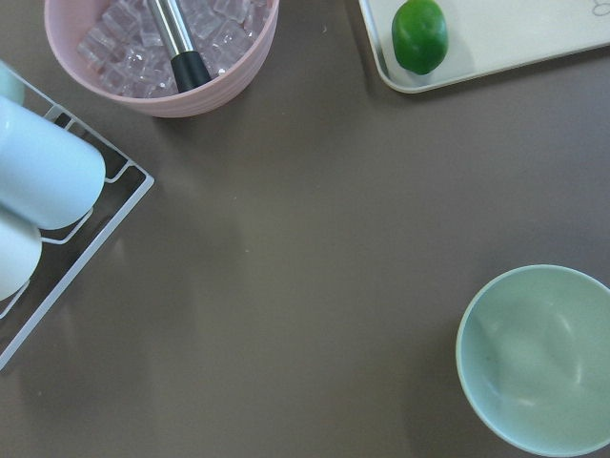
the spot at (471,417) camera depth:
37 cm.
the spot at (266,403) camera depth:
38 cm.
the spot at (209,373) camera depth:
39 cm.
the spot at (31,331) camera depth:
41 cm.
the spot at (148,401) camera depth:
39 cm.
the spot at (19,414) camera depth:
40 cm.
